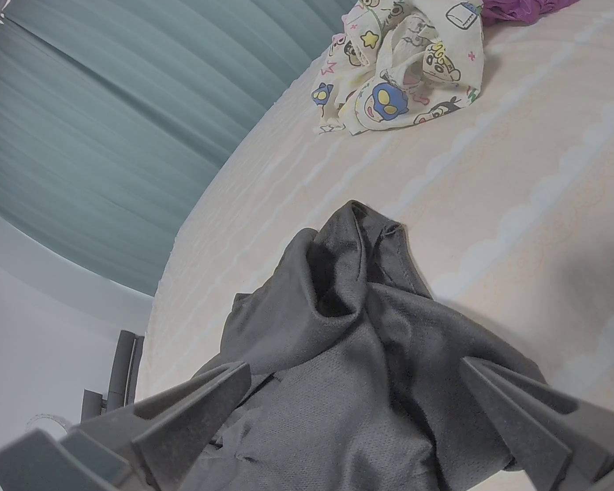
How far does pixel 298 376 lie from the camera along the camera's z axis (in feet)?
0.481

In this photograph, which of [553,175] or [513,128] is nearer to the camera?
[553,175]

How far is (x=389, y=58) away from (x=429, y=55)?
0.161 feet

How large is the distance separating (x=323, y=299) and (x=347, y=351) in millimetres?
36

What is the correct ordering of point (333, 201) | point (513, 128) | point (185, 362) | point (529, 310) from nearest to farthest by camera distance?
point (529, 310) → point (513, 128) → point (333, 201) → point (185, 362)

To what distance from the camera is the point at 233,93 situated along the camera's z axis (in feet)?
4.008

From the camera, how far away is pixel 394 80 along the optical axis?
166 mm

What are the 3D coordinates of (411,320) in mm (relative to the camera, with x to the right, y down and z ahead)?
(55, 41, 110)

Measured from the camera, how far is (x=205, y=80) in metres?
1.143

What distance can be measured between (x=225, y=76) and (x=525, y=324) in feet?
5.237

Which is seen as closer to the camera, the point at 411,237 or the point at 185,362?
the point at 411,237

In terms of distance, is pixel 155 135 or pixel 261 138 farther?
pixel 155 135

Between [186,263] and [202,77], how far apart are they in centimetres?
112.8

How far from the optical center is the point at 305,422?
12.5 cm

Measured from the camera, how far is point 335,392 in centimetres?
12.1

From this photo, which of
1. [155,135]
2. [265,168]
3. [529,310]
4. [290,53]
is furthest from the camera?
[155,135]

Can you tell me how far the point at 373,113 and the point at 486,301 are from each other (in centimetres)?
19.3

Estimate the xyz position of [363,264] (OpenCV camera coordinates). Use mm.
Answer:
(35, 12, 141)

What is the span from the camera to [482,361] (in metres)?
0.064

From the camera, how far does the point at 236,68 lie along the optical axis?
112.9 centimetres

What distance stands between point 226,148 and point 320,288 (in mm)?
1549

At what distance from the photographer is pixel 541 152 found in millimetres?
88

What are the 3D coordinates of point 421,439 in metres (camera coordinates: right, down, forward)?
(0.048, 0.089, 0.075)
